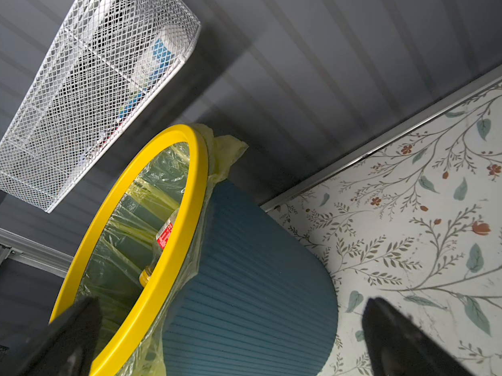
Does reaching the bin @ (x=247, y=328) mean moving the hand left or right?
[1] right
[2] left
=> [1] right
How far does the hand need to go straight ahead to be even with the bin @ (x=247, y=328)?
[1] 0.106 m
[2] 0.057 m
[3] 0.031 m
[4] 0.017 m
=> [1] 0.106 m
